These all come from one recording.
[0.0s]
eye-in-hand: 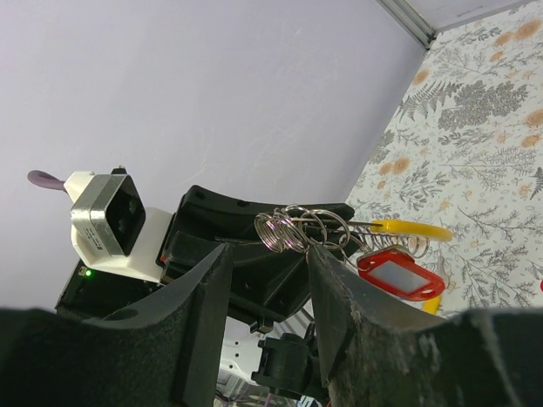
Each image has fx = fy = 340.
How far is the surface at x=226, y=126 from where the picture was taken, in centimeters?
It's about 73.5cm away.
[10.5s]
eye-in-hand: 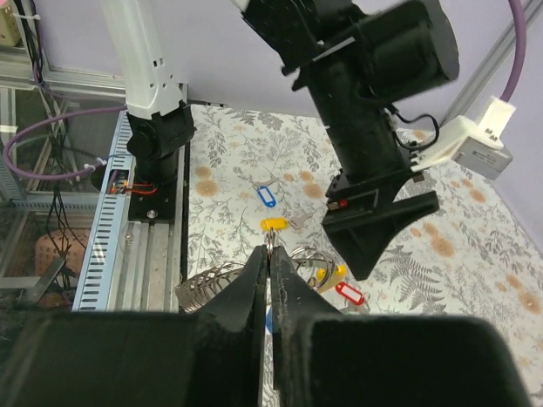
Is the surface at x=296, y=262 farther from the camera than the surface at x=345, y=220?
Yes
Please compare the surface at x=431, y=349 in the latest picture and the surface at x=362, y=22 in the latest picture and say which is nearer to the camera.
The surface at x=431, y=349 in the latest picture is closest.
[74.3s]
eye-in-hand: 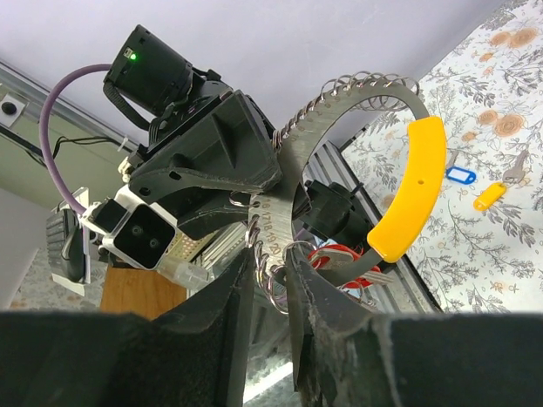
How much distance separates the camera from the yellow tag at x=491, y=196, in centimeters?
I'd say 47.2cm.
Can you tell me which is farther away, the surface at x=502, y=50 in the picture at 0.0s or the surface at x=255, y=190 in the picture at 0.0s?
I'd go with the surface at x=255, y=190 in the picture at 0.0s.
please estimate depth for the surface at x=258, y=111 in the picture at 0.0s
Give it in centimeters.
Looks like 75.3cm.
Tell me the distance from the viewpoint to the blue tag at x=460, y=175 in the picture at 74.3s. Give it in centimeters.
Depth: 52.3cm.
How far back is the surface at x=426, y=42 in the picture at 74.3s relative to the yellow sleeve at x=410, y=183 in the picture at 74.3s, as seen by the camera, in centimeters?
By about 56.9cm.
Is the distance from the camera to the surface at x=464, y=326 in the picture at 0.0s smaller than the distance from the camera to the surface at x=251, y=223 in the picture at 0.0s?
Yes
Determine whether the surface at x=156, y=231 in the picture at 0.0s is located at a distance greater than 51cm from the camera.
No
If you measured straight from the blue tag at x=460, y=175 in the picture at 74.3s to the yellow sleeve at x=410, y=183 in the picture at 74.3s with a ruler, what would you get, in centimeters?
43.0cm
